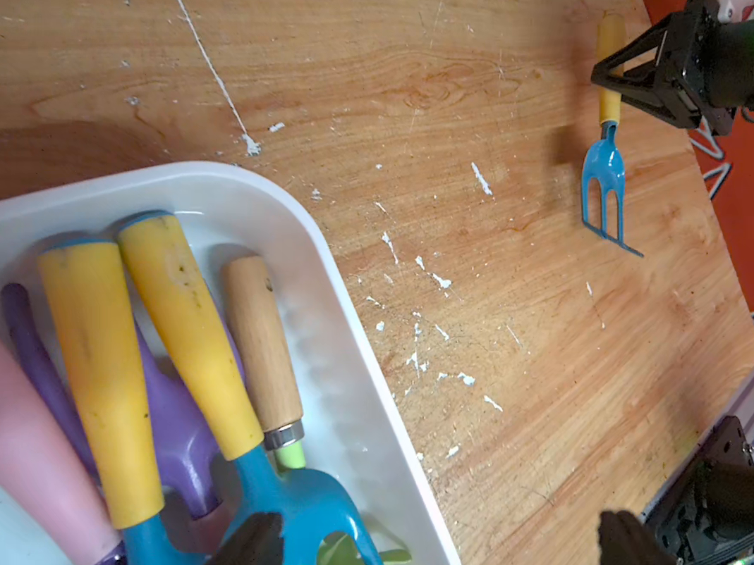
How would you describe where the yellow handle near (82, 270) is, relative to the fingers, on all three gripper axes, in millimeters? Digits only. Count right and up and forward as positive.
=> -129, 8, 92
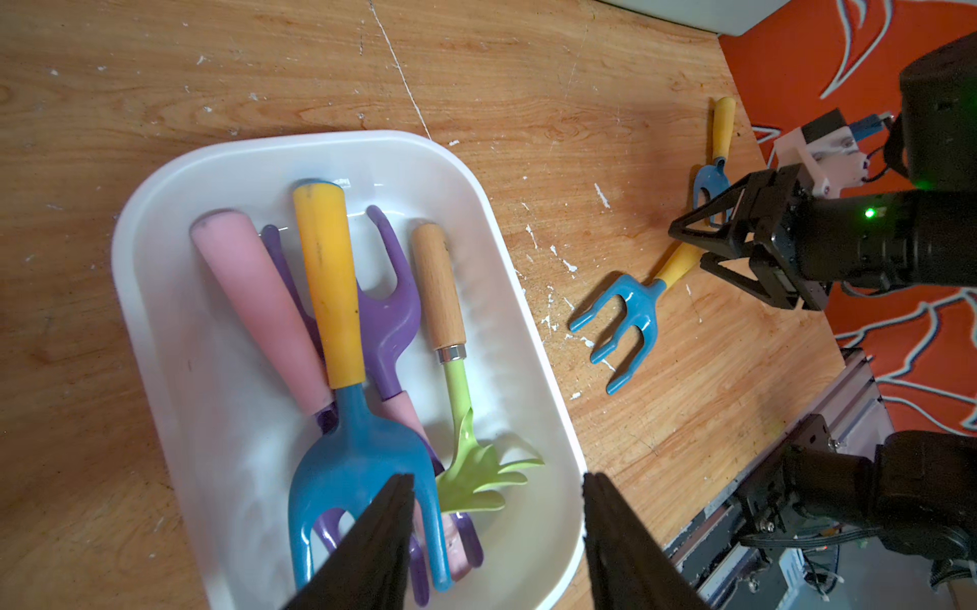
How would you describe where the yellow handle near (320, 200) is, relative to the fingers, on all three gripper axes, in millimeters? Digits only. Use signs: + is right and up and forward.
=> -90, 49, 117
